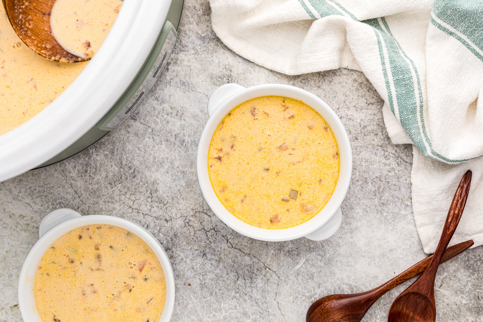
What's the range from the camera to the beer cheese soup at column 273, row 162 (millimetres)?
It's 428 millimetres away.
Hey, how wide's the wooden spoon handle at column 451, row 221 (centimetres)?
Looks like 1.0 centimetres.
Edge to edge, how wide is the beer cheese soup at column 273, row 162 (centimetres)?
About 11.5 centimetres, judging by the image.
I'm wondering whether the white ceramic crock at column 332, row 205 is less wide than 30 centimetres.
yes
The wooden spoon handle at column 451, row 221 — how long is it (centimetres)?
10.1 centimetres, roughly.
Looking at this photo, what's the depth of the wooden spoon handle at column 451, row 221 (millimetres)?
456 millimetres from the camera.
